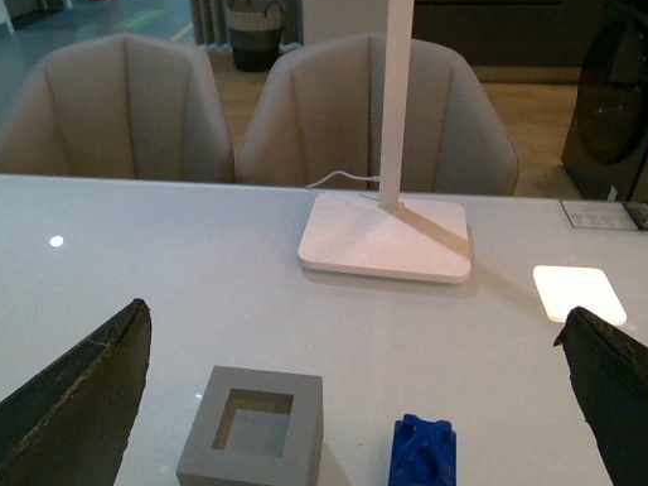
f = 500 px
Would a robot that believes the blue block at 422,452 is further left than the gray cube at 252,450 in this view be mistaken?
=> Yes.
Which of the blue block at 422,452 or the gray cube at 252,450 would a right-to-left scan of the image pass over second?
=> The gray cube.
